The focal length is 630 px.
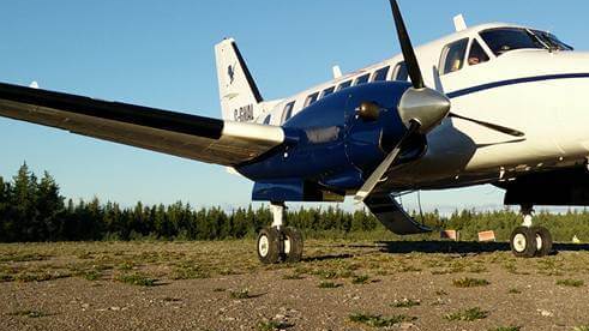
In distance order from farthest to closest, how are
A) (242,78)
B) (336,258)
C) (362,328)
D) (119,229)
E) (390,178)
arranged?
(119,229) → (242,78) → (336,258) → (390,178) → (362,328)

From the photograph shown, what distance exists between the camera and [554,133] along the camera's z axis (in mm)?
9868

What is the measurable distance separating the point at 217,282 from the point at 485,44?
6.20m

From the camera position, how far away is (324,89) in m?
15.8

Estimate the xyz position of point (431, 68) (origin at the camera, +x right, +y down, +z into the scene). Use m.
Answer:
(2.65, -1.87, 11.89)

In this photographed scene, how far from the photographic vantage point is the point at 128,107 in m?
10.9

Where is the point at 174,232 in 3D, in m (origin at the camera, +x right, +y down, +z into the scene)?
(-10.48, 5.80, 57.27)

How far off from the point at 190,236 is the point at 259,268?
4505cm

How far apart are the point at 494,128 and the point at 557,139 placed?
1.06 meters

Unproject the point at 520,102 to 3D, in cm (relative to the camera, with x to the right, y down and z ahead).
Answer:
(375, -104, 1012)

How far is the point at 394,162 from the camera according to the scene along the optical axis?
33.8ft

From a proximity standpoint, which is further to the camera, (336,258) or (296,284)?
(336,258)

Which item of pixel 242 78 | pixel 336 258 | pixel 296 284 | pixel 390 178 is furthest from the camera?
pixel 242 78

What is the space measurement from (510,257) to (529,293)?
21.2 feet

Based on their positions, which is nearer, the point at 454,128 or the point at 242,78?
the point at 454,128

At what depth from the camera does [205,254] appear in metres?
19.8

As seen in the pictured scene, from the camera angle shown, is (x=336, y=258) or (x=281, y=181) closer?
(x=281, y=181)

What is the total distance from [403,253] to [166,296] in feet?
32.0

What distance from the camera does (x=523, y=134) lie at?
1027 centimetres

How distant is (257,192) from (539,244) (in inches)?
251

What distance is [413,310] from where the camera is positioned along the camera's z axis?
23.5ft

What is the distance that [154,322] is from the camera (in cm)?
655

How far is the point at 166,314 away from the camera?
23.0ft
